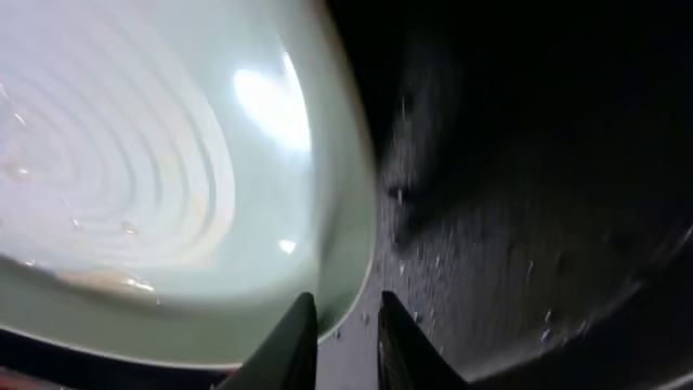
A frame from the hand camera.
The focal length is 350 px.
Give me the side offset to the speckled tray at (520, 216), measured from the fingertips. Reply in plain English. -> Centering the tool tip on the speckled tray at (520, 216) calls for a sideways translation of 4.3cm to the right.
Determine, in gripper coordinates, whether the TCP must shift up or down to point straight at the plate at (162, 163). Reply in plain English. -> In the gripper's frame, the vertical direction toward the plate at (162, 163) is up.
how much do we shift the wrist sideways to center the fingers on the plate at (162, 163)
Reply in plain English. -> The off-center distance of the plate at (162, 163) from the gripper centerline is 4.9cm to the left.
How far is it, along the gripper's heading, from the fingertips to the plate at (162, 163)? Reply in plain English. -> Projected onto the approach axis, the distance from the fingertips to the plate at (162, 163) comes to 1.7cm.
